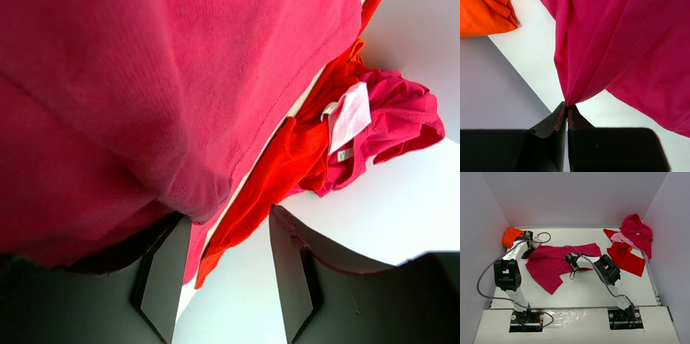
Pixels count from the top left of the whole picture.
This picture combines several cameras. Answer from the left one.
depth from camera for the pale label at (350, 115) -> 34.2 centimetres or so.
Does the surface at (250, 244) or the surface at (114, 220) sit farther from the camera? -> My answer is the surface at (250, 244).
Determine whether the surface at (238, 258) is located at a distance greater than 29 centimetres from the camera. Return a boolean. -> True
